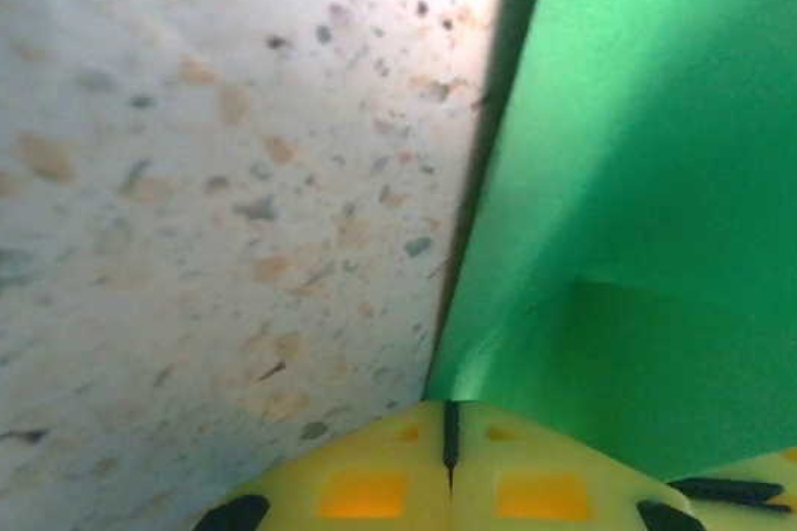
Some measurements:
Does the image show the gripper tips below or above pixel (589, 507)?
above

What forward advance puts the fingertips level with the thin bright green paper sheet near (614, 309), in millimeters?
14mm

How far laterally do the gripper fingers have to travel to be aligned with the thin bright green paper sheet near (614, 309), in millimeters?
27mm right

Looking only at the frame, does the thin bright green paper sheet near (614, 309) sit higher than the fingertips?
yes

